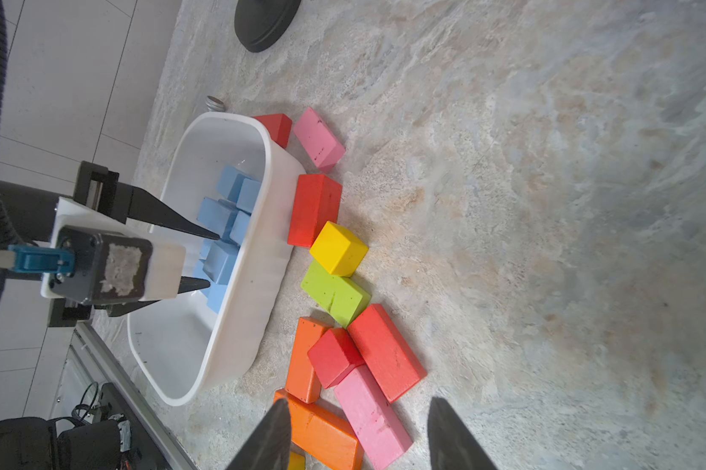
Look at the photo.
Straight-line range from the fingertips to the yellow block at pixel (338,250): 5 in.
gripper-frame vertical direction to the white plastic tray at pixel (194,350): Down.
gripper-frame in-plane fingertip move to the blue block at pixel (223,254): Left 6 in, then down 2 in.
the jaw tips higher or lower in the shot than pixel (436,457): Higher.
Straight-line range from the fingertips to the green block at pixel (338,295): 6 in.
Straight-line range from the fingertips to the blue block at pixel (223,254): 10 in.
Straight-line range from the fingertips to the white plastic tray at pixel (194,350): 12 in.
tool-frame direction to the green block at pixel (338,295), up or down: Down.
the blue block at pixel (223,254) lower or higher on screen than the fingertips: Higher.
